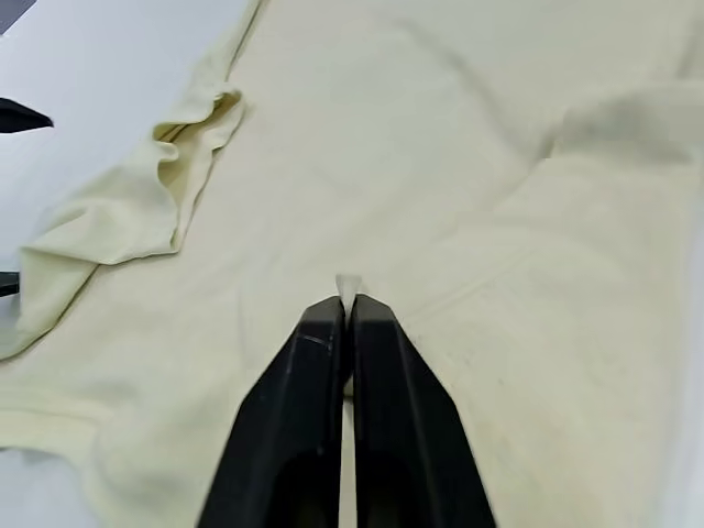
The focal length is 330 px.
By my estimate, point <266, 397> is 6.1 cm from the camera.
Comparing point <483, 491> and point <340, 314>, the more distant object is point <340, 314>.
Looking through the camera, point <354, 325> is about 7.8 cm away.
